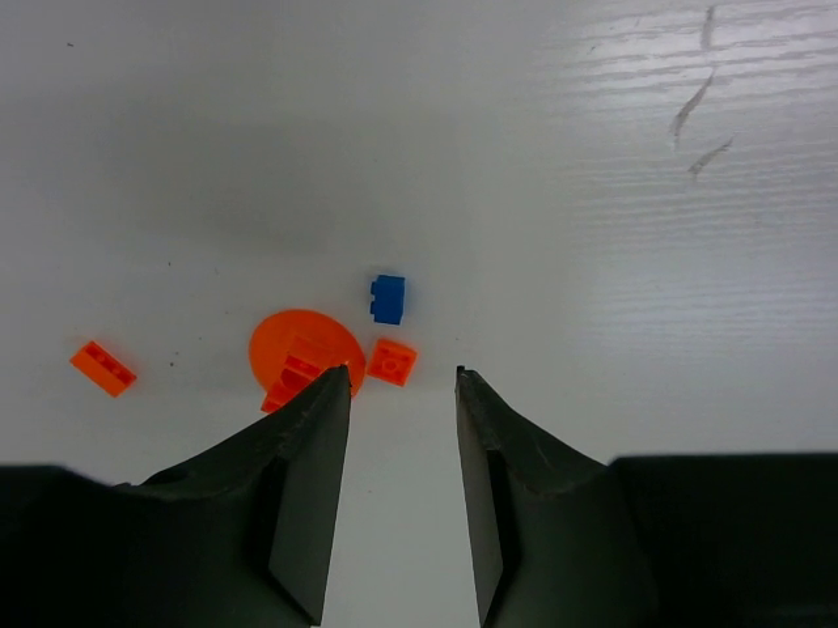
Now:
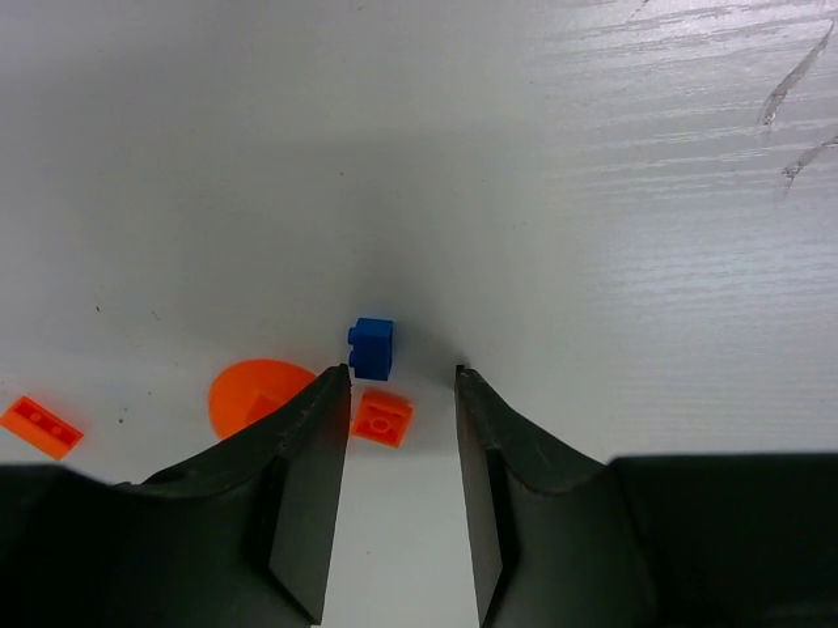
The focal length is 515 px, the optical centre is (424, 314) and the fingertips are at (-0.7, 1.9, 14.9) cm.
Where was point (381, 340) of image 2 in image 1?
[396, 293]
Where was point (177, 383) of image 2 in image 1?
[223, 330]
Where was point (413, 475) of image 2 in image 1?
[415, 413]
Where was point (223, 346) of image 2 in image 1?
[267, 298]
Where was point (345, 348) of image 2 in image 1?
[368, 298]
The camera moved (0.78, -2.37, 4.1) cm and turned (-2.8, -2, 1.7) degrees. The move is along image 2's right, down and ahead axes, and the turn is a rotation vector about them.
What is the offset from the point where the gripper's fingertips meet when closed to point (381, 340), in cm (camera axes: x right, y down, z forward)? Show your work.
In image 1: (396, 293)
Lens distortion: small
With the camera's turn undone = (396, 293) rotated by (2.8, 2, -1.7) degrees = (413, 268)
Shift in y = 268 − 340 = -72 px
Pixels from centre = 268 − 314 = -46 px
Depth = (focal length × move down − pixels from centre × move ahead) / shift = (515 × (-2.37) − (-46) × 4.1) / (-72) = (-1220.55 − (-188.6)) / (-72) = -1031.95 / (-72) = 14.3 cm
Right of the camera = (x − centre x) × depth / focal length = (381 − 424) × 14.3 / 515 = -1.2 cm
Down from the camera = (y − centre y) × depth / focal length = (340 − 314) × 14.3 / 515 = 0.7 cm
From the fingertips = (right, down, depth) − fingertips = (-1.2, 0.7, 14.3) − (-0.7, 1.9, 14.9) = (-0.5, -1.2, -0.6) cm
Would the fingertips close on that exact spot? maybe
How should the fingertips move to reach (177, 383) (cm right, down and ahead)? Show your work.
In image 1: (223, 330)
Lens distortion: small
With the camera's turn undone = (223, 330) rotated by (2.8, 2, -1.7) degrees = (244, 310)
Shift in y = 310 − 383 = -73 px
Pixels from centre = 310 − 314 = -4 px
Depth = (focal length × move down − pixels from centre × move ahead) / shift = (515 × (-2.37) − (-4) × 4.1) / (-73) = (-1220.55 − (-16.4)) / (-73) = -1204.15 / (-73) = 16.5 cm
Right of the camera = (x − centre x) × depth / focal length = (177 − 424) × 16.5 / 515 = -7.9 cm
Down from the camera = (y − centre y) × depth / focal length = (383 − 314) × 16.5 / 515 = 2.2 cm
From the fingertips = (right, down, depth) − fingertips = (-7.9, 2.2, 16.5) − (-0.7, 1.9, 14.9) = (-7.2, 0.3, 1.6) cm
Would the fingertips close on that exact spot? no
